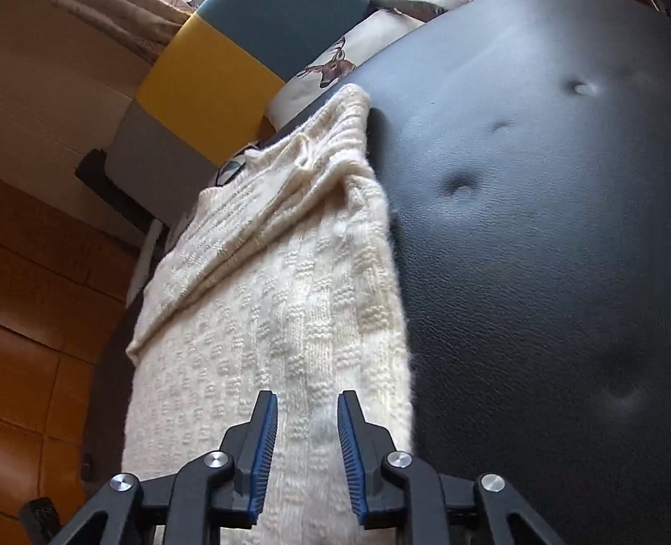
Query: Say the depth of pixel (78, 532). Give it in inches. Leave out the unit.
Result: 1.3
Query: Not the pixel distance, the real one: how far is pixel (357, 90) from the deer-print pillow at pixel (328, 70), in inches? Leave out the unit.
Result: 19.2
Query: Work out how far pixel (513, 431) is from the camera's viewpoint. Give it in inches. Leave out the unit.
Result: 3.9
